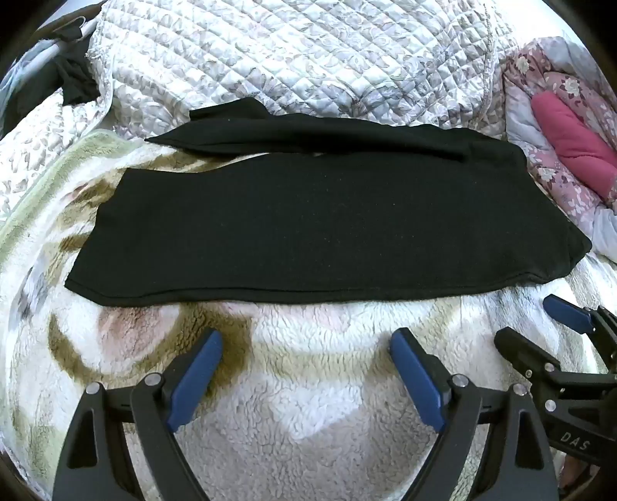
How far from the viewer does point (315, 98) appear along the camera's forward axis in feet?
1.050

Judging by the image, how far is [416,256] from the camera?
14.0 centimetres

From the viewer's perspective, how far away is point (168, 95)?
0.908ft

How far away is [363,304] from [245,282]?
6.4cm

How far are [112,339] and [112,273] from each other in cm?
5.1

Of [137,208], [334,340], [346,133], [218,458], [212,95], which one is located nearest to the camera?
[218,458]

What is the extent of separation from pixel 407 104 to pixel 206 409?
495 millimetres

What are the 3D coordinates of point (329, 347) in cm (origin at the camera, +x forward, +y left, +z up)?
(10.8, -1.2, -4.0)

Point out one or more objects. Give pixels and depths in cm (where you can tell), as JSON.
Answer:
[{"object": "black pants", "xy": [320, 227], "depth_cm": 15.6}, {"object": "quilted bedspread", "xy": [293, 62], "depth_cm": 28.2}, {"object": "fleecy cream blanket", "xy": [309, 416], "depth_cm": 8.7}, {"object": "flowered pink cover", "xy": [555, 116]}]

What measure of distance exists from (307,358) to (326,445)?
42 millimetres

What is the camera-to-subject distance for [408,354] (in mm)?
87

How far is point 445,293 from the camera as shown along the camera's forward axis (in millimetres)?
124

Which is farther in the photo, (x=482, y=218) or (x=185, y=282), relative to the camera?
(x=482, y=218)

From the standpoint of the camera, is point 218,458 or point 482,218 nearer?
point 218,458

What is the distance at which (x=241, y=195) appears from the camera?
18.2 centimetres

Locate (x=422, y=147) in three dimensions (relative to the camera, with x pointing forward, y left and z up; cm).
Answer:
(23.4, -14.2, 14.1)

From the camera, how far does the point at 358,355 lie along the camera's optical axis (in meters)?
0.106

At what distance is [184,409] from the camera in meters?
0.064
